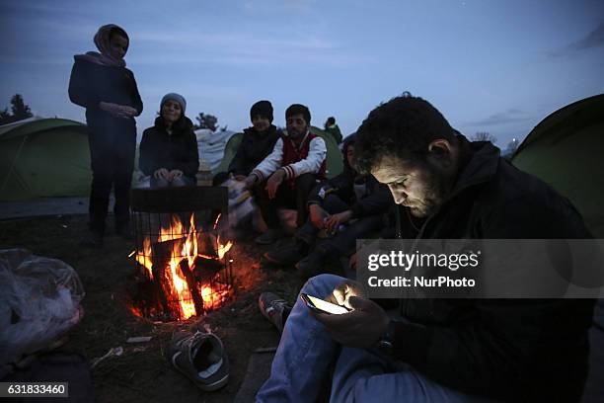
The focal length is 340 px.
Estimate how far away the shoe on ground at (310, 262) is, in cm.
331.8
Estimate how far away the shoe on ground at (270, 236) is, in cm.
444.1
